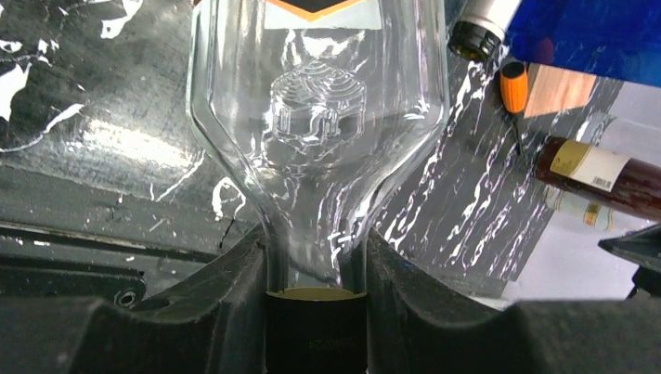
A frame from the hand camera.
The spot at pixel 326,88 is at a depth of 0.098 metres.
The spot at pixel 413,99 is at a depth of 0.102 metres.
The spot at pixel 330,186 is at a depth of 0.103 metres.
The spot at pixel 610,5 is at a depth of 0.345 metres.
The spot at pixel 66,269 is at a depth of 0.208 metres.
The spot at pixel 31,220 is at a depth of 0.190 metres.
